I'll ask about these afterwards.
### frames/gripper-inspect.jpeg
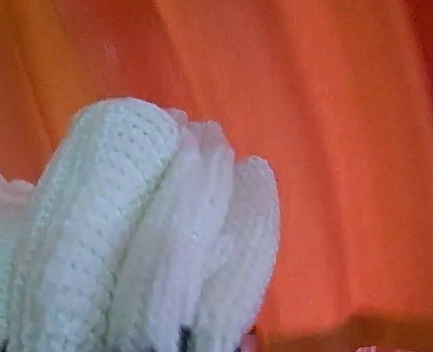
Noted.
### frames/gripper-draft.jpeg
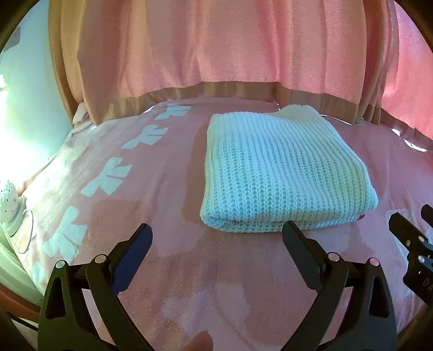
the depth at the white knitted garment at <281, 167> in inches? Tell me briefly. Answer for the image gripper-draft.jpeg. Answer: About 6.8 inches.
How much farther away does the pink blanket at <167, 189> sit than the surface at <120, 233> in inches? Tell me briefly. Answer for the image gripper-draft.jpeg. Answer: About 2.2 inches.
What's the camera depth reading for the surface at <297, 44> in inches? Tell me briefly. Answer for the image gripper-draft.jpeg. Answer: 10.9 inches.
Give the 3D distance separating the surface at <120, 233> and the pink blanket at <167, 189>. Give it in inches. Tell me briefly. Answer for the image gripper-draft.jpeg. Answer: Close to 3.9 inches.
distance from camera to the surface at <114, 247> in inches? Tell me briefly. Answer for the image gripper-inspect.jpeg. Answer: Around 3.7 inches.
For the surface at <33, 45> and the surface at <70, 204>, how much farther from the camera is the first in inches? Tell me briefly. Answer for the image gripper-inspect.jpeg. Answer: 14.7 inches farther.
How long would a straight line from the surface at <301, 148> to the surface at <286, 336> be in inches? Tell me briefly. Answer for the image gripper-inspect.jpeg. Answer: They're about 9.5 inches apart.
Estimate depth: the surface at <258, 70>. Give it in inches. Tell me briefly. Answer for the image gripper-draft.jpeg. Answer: Maybe 15.7 inches.
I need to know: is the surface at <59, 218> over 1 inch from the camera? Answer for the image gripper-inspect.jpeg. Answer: yes
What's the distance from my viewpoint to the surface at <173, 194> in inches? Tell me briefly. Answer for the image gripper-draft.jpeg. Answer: 9.2 inches or so.
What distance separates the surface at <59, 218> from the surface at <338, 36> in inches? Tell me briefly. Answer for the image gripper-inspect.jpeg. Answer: About 15.2 inches, straight-line.
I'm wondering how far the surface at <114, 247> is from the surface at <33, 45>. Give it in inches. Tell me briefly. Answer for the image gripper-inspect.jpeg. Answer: Just about 18.4 inches.
